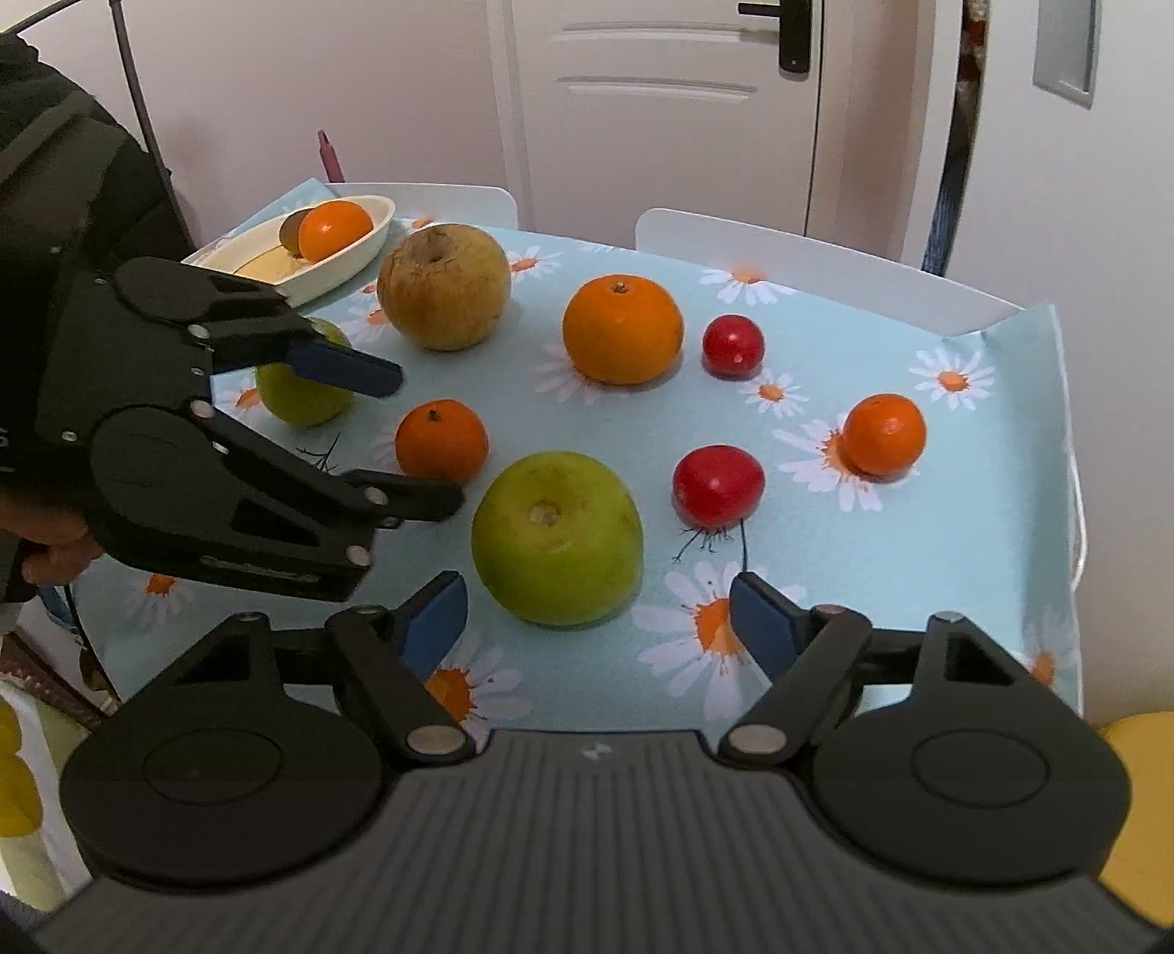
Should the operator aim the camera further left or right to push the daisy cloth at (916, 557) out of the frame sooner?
Left
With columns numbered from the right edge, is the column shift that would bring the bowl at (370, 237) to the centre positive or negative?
Negative
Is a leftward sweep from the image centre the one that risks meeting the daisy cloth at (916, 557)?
No
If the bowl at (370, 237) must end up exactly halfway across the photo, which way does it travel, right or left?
Right
